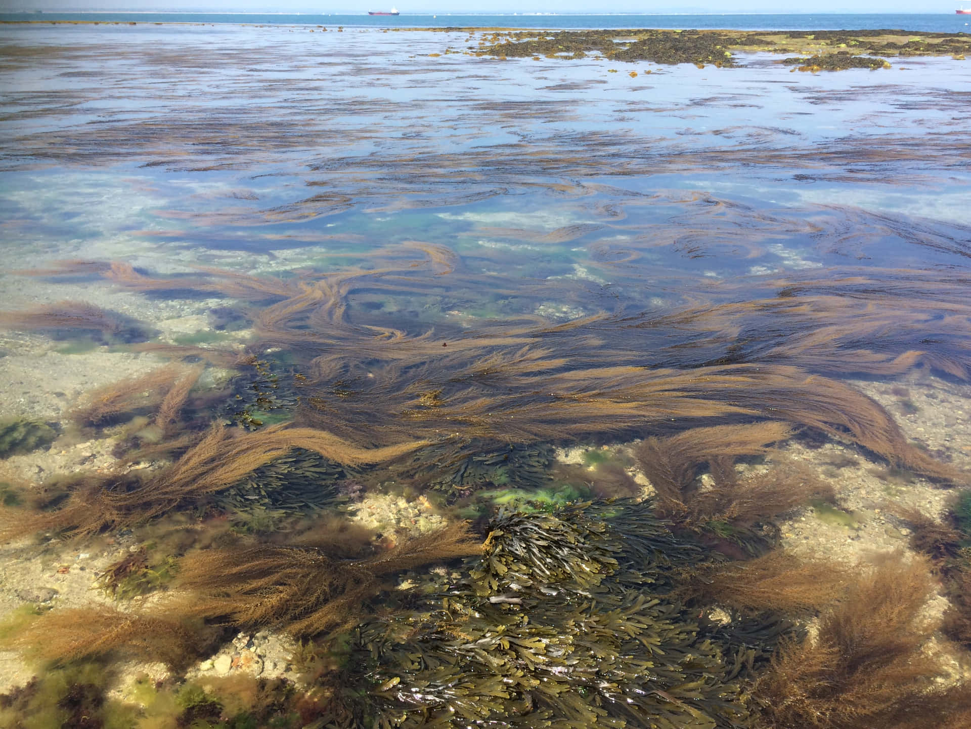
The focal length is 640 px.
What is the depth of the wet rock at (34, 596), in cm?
257.8
